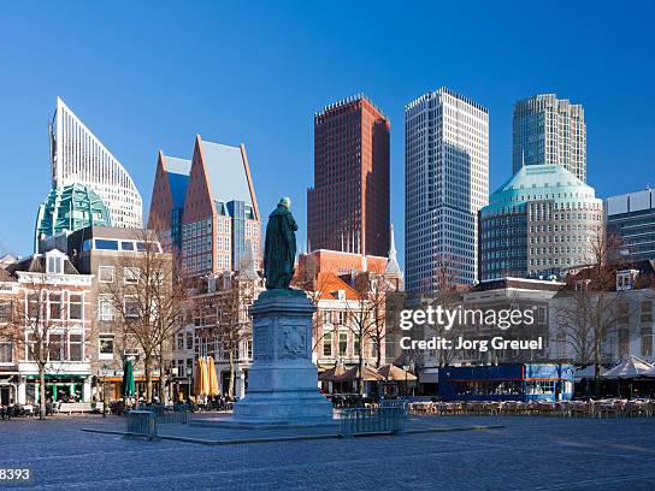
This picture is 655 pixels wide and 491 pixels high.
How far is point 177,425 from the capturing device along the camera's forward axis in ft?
118

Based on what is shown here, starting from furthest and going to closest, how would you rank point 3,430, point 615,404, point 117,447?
point 615,404 > point 3,430 > point 117,447

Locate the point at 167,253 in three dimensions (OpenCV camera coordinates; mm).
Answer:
(-12431, 611, 75645)

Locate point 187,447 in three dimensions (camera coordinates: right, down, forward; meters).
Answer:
(-3.81, 5.48, 26.39)

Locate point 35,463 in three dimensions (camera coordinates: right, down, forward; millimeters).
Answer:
(-6753, 5054, 22426)

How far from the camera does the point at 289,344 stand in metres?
32.1

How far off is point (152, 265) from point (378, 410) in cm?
3310

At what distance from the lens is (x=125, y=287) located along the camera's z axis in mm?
68379

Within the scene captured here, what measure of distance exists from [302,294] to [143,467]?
1226cm

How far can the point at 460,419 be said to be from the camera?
42.4 metres

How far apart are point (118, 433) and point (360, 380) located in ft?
94.3

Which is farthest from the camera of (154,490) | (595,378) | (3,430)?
(595,378)

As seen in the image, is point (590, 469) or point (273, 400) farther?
point (273, 400)

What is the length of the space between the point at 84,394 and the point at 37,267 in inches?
421

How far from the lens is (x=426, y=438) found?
2939cm

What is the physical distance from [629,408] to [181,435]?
25024mm

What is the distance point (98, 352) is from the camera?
256ft

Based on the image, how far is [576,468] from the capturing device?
20.4m

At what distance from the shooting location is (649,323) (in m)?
79.5

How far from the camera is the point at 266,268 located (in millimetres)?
33858

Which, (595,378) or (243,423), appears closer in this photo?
(243,423)

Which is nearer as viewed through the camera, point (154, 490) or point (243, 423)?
point (154, 490)

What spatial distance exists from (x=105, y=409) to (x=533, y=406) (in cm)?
2293
